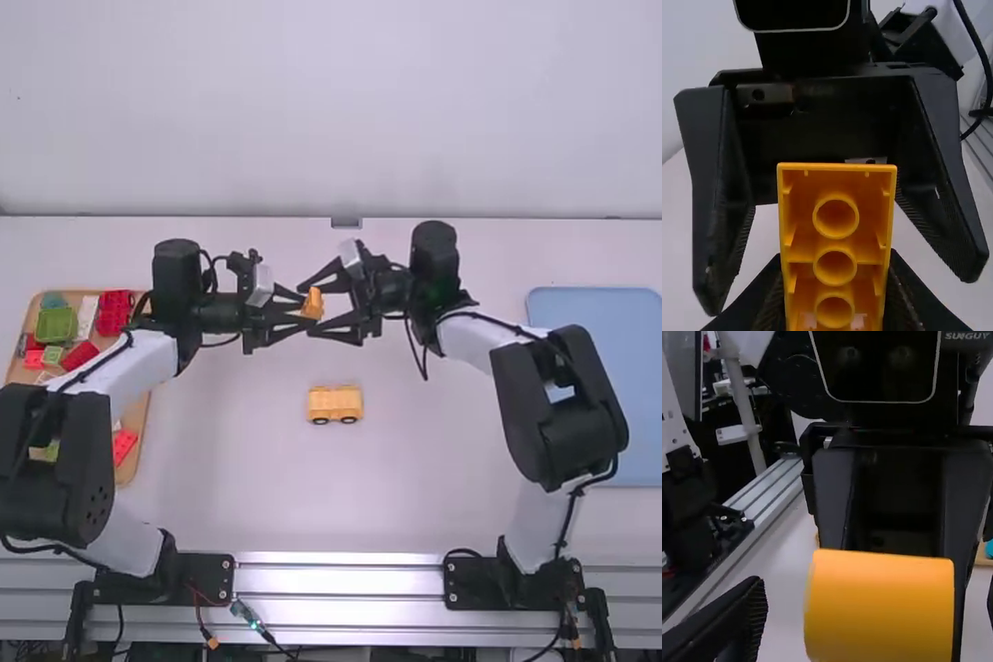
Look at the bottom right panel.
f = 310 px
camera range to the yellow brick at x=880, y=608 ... 2.4 inches
